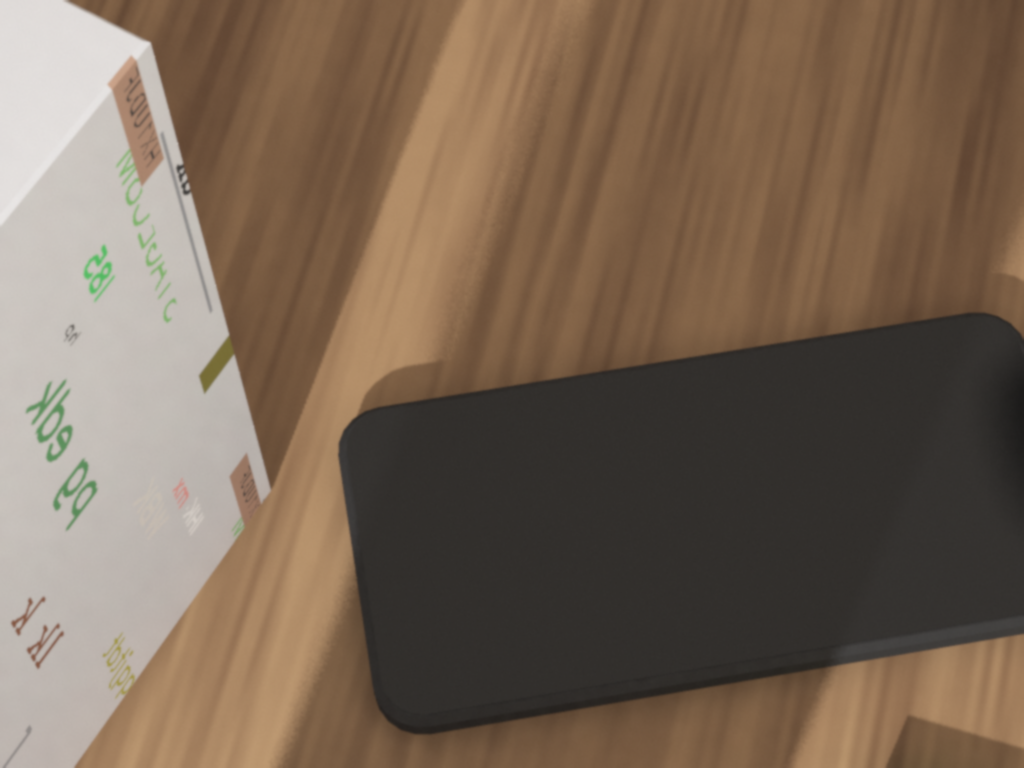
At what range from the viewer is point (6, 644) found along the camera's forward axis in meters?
0.401

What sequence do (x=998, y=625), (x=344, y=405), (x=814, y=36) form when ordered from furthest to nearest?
(x=814, y=36) → (x=344, y=405) → (x=998, y=625)

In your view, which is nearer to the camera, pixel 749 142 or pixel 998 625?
pixel 998 625

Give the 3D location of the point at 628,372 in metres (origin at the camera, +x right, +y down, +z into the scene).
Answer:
(0.025, -0.003, 0.491)

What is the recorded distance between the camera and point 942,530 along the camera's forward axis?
18.61 inches

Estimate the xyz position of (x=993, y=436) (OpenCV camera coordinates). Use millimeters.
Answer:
(103, 11, 483)

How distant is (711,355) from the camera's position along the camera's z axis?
19.44 inches

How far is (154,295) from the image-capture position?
0.387 meters

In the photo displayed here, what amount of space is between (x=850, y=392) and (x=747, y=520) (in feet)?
0.126

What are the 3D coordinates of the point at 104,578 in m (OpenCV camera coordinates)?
(-0.077, 0.037, 0.427)

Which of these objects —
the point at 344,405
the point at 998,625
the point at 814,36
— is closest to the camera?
the point at 998,625

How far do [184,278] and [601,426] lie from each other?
0.399ft

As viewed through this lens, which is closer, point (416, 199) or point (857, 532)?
point (857, 532)

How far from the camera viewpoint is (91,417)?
38.8cm

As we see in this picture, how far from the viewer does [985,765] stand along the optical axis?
0.458m

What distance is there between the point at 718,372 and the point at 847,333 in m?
0.030

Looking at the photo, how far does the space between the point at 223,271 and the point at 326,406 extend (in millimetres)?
43

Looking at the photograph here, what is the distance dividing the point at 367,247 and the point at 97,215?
0.165 meters

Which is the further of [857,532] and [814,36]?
[814,36]

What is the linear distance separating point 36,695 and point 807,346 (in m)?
0.182

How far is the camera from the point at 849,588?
46.7cm

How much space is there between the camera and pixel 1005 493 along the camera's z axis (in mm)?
476

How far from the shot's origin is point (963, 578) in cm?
46.8
